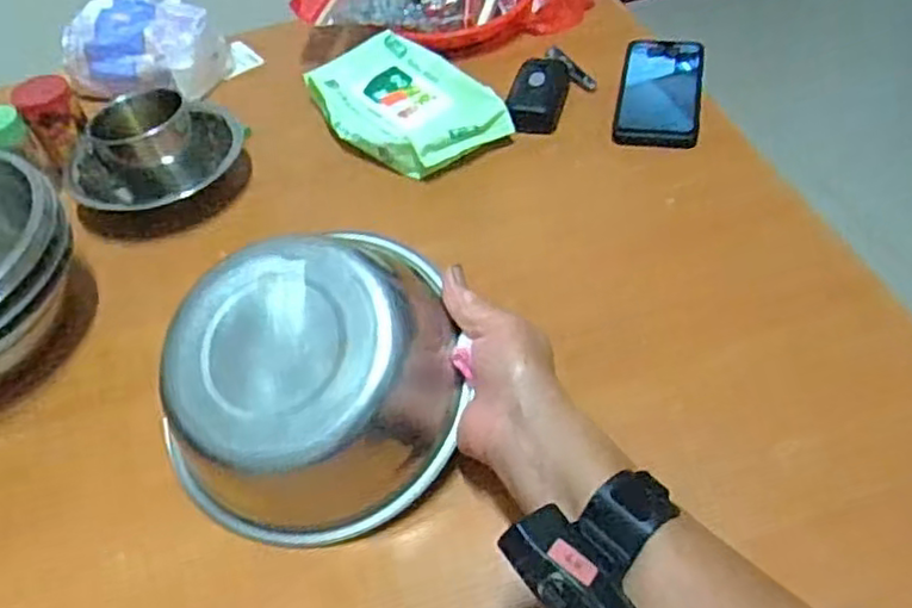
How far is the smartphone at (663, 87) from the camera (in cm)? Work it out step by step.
Opposite edges: (659, 40), (659, 147)
Actual size parallel to the image plane ≈ 10.3 cm
Size in the image = 147 - 40 = 107 px
Focal length ≈ 790 px
Depth = focal length × actual size / size in the image = 790 × 10.3 / 107 = 76.0 cm
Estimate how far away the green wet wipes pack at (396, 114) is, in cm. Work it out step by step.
Opposite edges: (338, 139), (465, 71)
Actual size parallel to the image plane ≈ 13.8 cm
Size in the image = √((465 - 338)² + (139 - 71)²) = 144 px
Depth = focal length × actual size / size in the image = 790 × 13.8 / 144 = 75.7 cm
